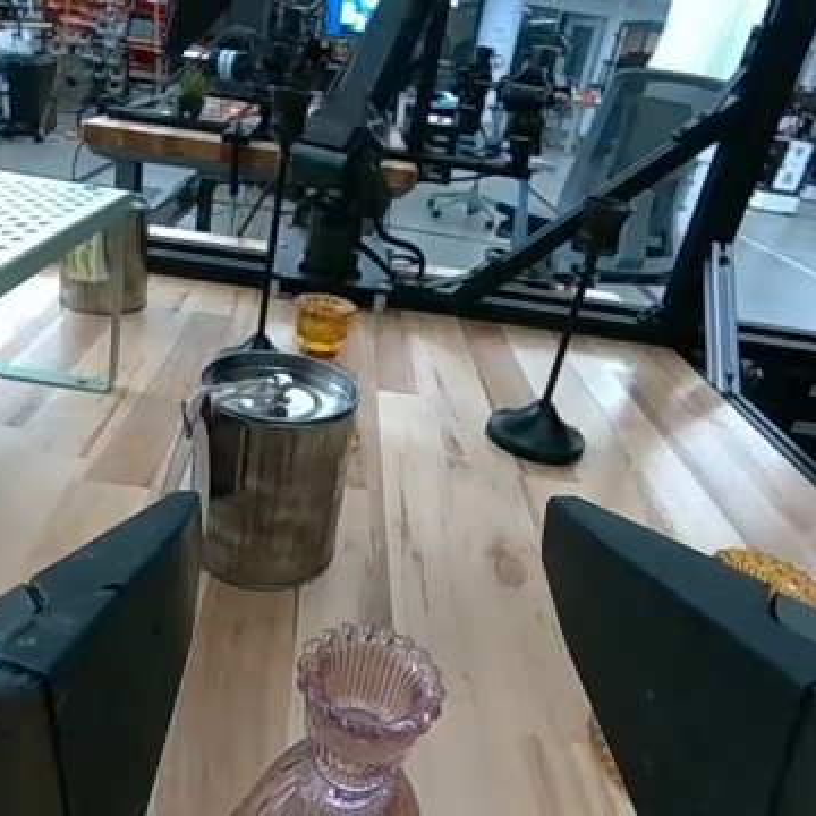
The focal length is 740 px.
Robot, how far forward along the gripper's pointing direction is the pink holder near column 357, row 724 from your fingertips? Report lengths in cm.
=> 5 cm
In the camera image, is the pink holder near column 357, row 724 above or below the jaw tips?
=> below
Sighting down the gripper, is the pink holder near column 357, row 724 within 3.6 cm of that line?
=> no
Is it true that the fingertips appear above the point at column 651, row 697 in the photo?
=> yes
